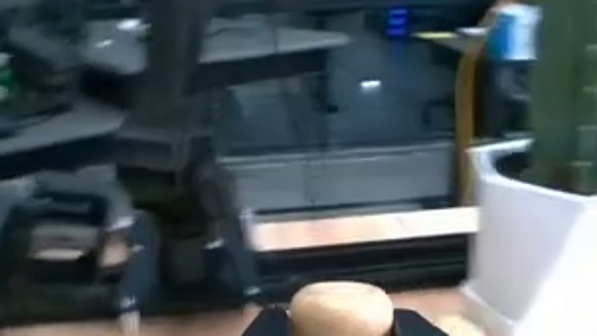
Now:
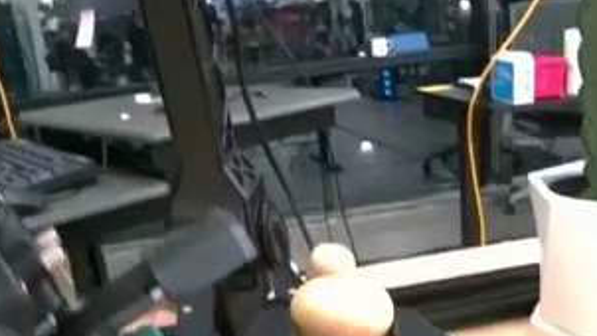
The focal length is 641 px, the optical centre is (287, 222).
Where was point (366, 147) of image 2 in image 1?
[369, 87]
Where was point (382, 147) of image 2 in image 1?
[385, 89]
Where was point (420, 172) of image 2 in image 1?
[418, 119]
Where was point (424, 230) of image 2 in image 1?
[413, 177]
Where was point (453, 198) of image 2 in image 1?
[447, 148]
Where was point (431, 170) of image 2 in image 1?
[430, 118]
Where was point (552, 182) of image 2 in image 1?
[499, 158]
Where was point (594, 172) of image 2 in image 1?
[538, 153]
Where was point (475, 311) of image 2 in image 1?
[410, 275]
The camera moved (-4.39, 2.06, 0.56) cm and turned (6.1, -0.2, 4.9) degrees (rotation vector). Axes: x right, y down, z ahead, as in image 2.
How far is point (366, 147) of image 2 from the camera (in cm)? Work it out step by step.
Match in image 1: (369, 87)
Lens distortion: small
Corrected for the turn = (369, 87) rotated by (-6.1, 0.2, -4.9) degrees = (361, 150)
Disparity in x = 361 − 366 = -5 px, too small to triangulate
Depth by eye ≈ 366.9 cm
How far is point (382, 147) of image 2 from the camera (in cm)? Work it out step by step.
Match in image 1: (385, 89)
Lens distortion: small
Corrected for the turn = (385, 89) rotated by (-6.1, 0.2, -4.9) degrees = (377, 151)
Disparity in x = 377 − 382 = -5 px, too small to triangulate
Depth by eye ≈ 367.2 cm
